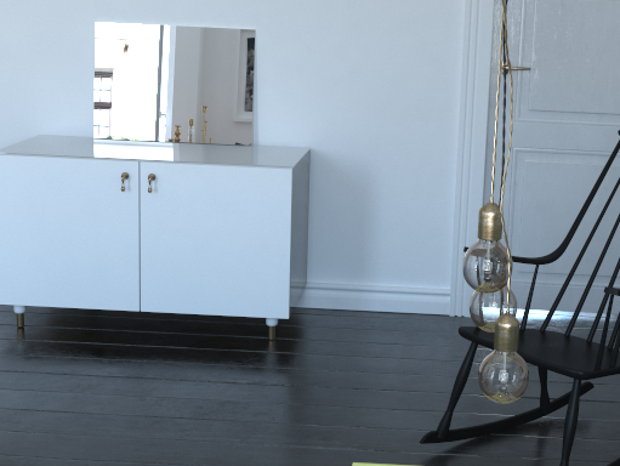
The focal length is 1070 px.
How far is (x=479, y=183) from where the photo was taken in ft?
15.3

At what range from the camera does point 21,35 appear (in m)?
4.80

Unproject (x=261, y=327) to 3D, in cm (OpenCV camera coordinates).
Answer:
(-20, 40, 462)

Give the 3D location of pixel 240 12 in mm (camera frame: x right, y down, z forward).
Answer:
(-296, -954, 4656)

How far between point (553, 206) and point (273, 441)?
1.89 metres

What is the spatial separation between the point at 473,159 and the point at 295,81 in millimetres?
852

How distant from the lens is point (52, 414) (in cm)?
370

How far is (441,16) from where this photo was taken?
4.54m

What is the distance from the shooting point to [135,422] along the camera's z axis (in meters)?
3.63

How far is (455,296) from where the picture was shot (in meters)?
4.79

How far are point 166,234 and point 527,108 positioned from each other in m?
1.65

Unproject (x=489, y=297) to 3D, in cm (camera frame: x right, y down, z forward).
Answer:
(27, 10, 160)

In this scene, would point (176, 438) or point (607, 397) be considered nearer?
point (176, 438)

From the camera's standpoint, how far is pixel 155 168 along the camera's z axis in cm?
427

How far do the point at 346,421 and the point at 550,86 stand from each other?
1846 millimetres

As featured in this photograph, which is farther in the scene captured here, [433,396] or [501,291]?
[433,396]

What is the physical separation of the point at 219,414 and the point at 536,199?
6.00ft

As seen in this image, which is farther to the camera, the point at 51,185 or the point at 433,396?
the point at 51,185

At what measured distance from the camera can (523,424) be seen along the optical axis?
143 inches

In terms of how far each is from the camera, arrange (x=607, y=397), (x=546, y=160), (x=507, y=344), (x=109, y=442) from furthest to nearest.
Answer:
(x=546, y=160) → (x=607, y=397) → (x=109, y=442) → (x=507, y=344)

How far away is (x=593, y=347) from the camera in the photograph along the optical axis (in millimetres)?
3382

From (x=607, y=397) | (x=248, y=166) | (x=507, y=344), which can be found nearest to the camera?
(x=507, y=344)

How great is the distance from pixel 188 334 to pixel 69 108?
3.82ft
